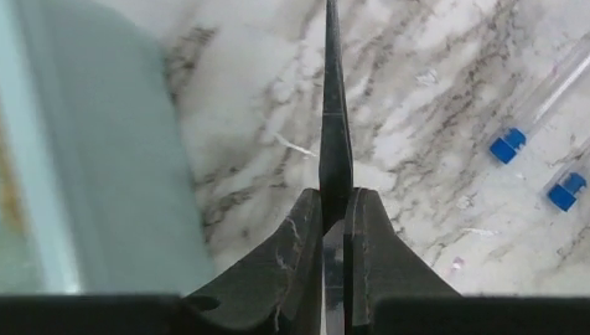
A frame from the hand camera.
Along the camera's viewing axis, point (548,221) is 27.0 centimeters out.
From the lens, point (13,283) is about 31.2 centimeters away.
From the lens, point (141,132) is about 24.5 centimeters away.
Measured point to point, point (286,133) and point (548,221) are 14.7 centimeters apart.
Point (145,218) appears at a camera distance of 22.6 centimeters.
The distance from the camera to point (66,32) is 19.7 centimeters.
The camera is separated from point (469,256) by 28.2 centimeters.
